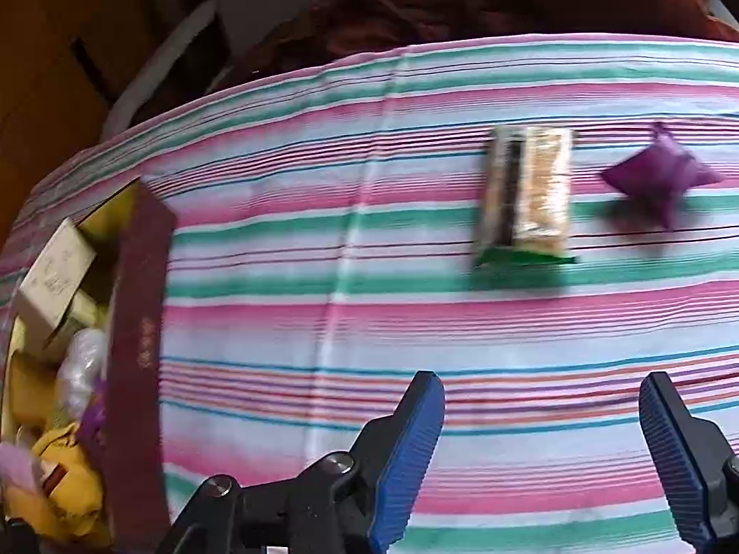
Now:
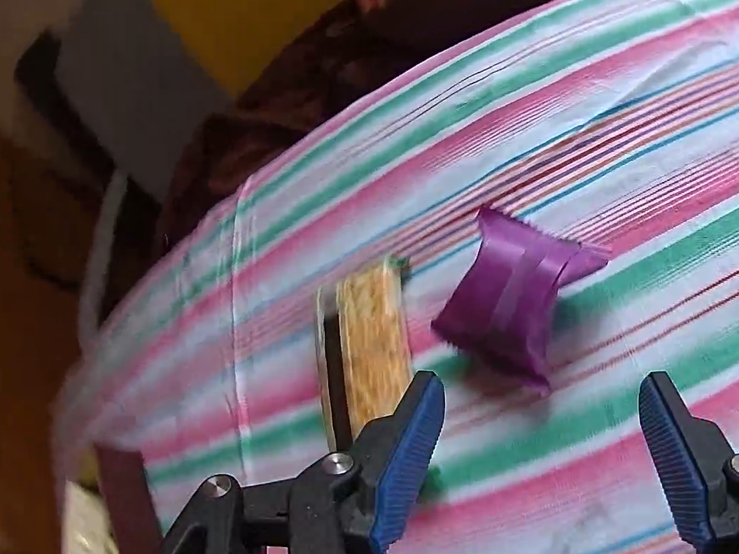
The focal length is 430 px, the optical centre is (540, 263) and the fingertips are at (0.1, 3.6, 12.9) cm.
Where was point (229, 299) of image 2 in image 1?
[378, 113]
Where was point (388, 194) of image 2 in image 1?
[565, 96]
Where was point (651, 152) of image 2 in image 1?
out of view
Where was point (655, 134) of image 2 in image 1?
out of view
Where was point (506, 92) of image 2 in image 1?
[664, 76]
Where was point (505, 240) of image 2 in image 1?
[670, 144]
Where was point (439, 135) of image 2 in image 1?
[612, 79]
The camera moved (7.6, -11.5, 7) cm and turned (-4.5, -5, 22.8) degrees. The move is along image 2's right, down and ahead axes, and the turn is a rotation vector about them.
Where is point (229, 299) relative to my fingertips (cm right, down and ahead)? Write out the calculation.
Match in image 1: (378, 113)
Lens distortion: too large to triangulate
Depth by eye ≈ 24.7 cm
Right of the camera ≈ -22.2 cm
Down from the camera ≈ 2.6 cm
Offset = (right, down, depth) − fingertips = (-22.2, 2.6, 24.7) − (0.1, 3.6, 12.9) = (-22.3, -1.0, 11.8) cm
Would closing now pinch that exact spot? no
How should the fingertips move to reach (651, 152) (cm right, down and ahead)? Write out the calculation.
Match in image 1: out of view, so can't triangulate
Depth by eye ≈ 19.5 cm
Right of the camera ≈ 5.3 cm
Down from the camera ≈ -5.3 cm
Offset = (right, down, depth) − fingertips = (5.3, -5.3, 19.5) − (0.1, 3.6, 12.9) = (5.2, -8.9, 6.6) cm
Would closing now pinch that exact spot? no
